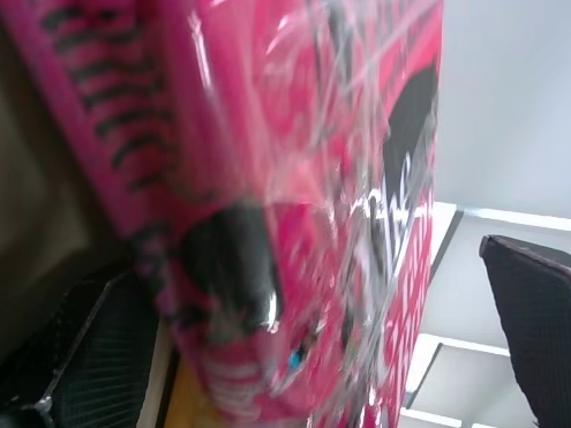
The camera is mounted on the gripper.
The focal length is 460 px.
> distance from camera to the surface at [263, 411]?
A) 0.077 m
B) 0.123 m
A
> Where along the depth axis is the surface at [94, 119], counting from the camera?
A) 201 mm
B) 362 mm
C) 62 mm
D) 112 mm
C
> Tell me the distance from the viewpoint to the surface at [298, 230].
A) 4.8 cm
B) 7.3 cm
B
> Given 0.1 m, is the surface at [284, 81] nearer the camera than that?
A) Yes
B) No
A
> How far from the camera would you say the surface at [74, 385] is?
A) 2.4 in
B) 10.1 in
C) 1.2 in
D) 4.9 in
A
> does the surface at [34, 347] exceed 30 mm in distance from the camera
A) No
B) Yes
B
